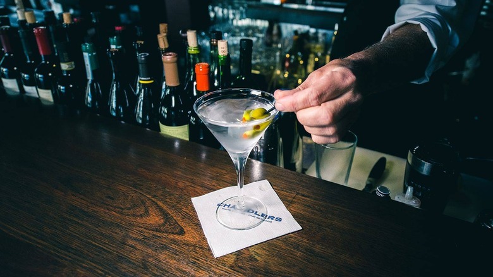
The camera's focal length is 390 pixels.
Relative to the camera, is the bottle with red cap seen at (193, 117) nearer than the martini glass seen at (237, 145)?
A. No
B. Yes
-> A. No
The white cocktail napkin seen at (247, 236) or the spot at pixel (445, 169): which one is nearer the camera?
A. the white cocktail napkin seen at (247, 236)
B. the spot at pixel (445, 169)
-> A. the white cocktail napkin seen at (247, 236)
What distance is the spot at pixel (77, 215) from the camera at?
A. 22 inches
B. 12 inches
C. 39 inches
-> A. 22 inches
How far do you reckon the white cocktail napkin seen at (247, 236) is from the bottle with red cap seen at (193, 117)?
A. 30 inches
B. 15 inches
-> B. 15 inches
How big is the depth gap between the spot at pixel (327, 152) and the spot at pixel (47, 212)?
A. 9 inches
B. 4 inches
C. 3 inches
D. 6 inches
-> D. 6 inches
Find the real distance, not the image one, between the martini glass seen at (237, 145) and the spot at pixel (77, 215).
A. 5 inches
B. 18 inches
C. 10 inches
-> C. 10 inches
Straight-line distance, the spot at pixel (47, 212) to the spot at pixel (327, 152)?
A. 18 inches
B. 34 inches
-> A. 18 inches
